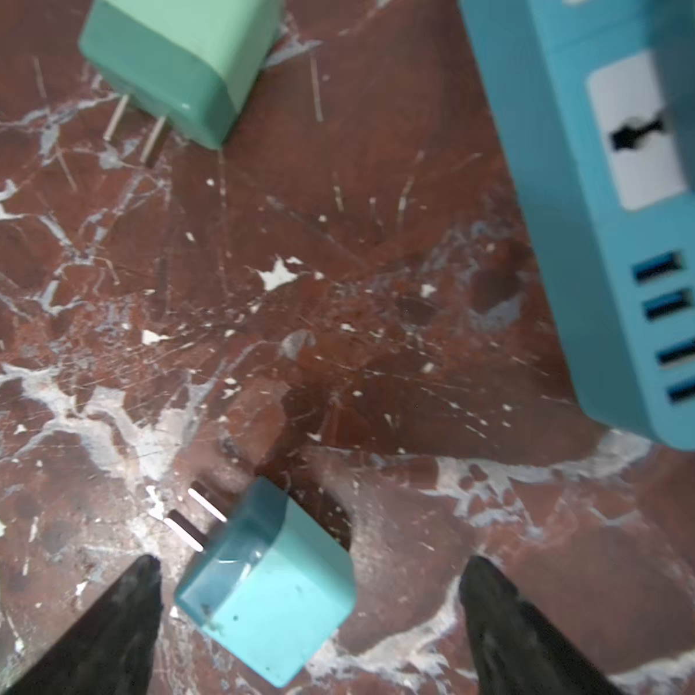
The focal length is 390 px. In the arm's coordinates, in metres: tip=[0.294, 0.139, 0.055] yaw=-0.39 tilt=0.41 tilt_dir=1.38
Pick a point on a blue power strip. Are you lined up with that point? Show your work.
Blue power strip: pixel (686, 285)
Spot straight below the gripper: (310, 511)
Error right in the image ≈ 0.098 m
Error up in the image ≈ 0.064 m
Image right, in the arm's axes = (cos(yaw), sin(yaw)) = (cos(-0.39), sin(-0.39)) = (0.925, -0.380)
Image up, in the arm's axes = (-sin(yaw), cos(yaw)) = (0.380, 0.925)
Move = error right × image right + error up × image up = 0.098 × (0.925, -0.380) + 0.064 × (0.380, 0.925) = (0.115, 0.022) m
Target = tip + move = (0.294, 0.139) + (0.115, 0.022) = (0.409, 0.161) m
Distance to move = √(0.115² + 0.022²) = 0.117 m
Lined up (within 0.02 m)? 0.117 ≥ 0.02, so no
